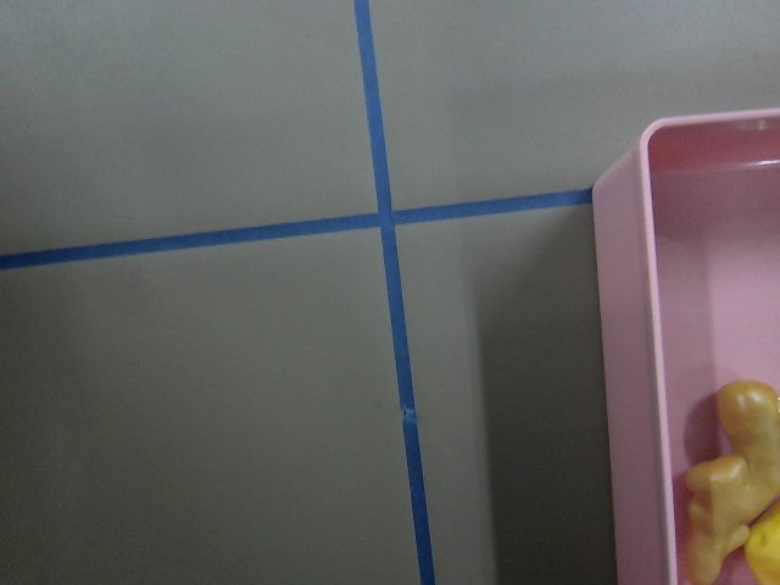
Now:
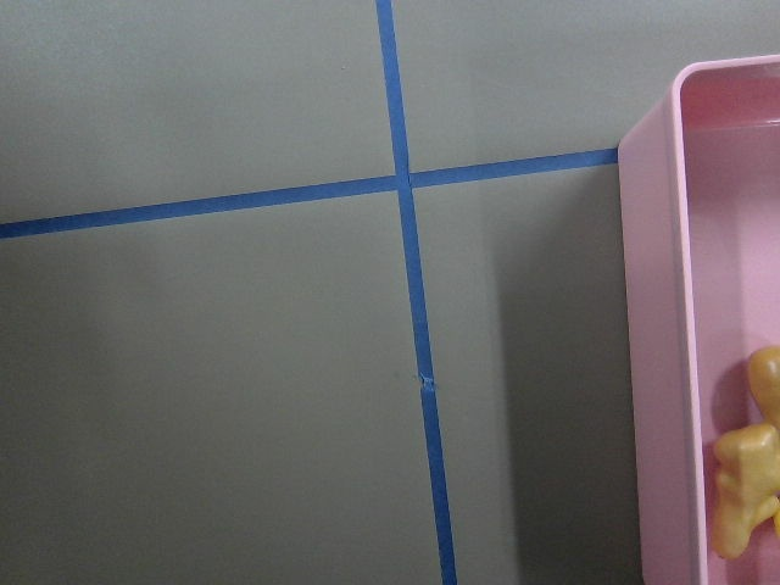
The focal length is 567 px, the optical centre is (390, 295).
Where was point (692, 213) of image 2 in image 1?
[665, 253]
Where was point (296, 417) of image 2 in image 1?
[280, 449]
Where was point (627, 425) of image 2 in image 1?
[602, 456]
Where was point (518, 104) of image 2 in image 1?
[497, 145]
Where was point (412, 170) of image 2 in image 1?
[394, 208]
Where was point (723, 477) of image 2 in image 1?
[695, 507]
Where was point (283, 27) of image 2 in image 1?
[269, 68]
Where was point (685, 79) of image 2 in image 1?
[653, 134]
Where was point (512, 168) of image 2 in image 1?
[491, 207]
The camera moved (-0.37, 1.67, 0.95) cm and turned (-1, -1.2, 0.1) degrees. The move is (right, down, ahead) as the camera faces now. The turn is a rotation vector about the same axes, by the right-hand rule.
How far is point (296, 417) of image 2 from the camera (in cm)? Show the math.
In image 1: (280, 449)
Lens distortion: small
Corrected for the turn = (280, 449) rotated by (1, 1.2, -0.1) degrees = (293, 438)
Parallax in y = 438 - 417 = 21 px
Pixels from centre = 438 - 295 = 143 px
Depth = (focal length * move down - pixels from centre * move ahead) / parallax = (567 * 1.67 - 143 * 0.95) / 21 = (946.89 - 135.85) / 21 = 811.04 / 21 = 38.6 cm
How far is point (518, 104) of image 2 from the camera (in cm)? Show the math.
In image 1: (497, 145)
Lens distortion: small
Corrected for the turn = (497, 145) rotated by (1, 1.2, -0.1) degrees = (510, 134)
Parallax in y = 134 - 104 = 30 px
Pixels from centre = 134 - 295 = -161 px
Depth = (focal length * move down - pixels from centre * move ahead) / parallax = (567 * 1.67 - (-161) * 0.95) / 30 = (946.89 - (-152.95)) / 30 = 1099.84 / 30 = 36.7 cm
